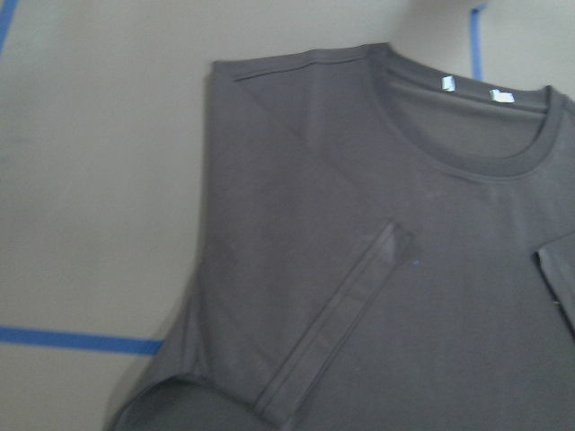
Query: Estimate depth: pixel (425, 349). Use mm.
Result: 303 mm
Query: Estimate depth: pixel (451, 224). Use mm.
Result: 338 mm
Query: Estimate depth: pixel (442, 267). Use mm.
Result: 325 mm
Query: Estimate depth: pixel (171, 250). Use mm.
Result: 285 mm
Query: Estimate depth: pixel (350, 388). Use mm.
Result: 282 mm
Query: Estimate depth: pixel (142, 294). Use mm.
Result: 274 mm
